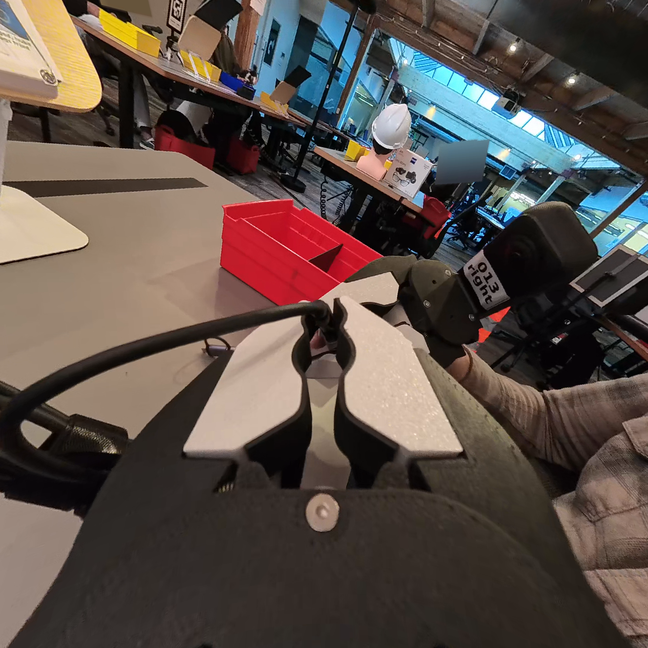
Looking through the camera, the red bin at pixel x=280, y=252 is about 395mm away.
The camera is separated from the spot at pixel x=130, y=99 by 1937mm.
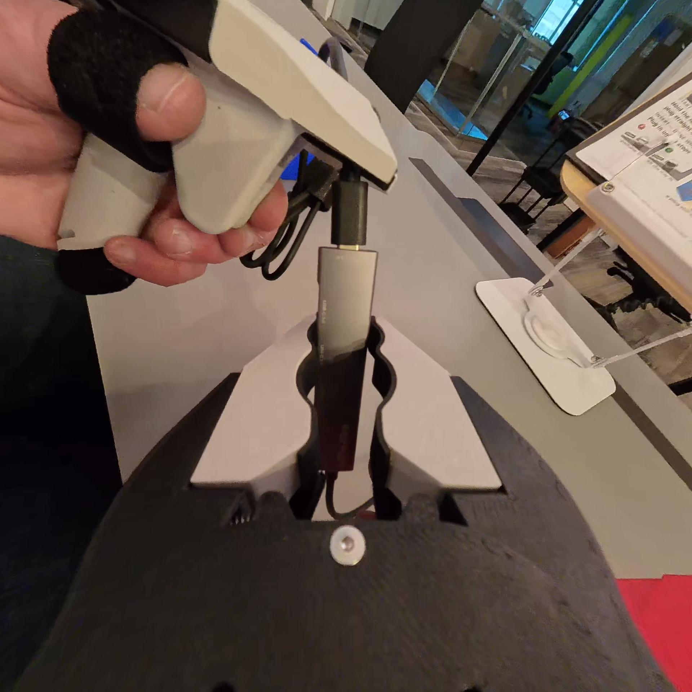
Looking through the camera, the grey table at pixel x=430, y=262 is about 444mm away.
The camera is separated from the spot at pixel x=134, y=391 by 209mm.
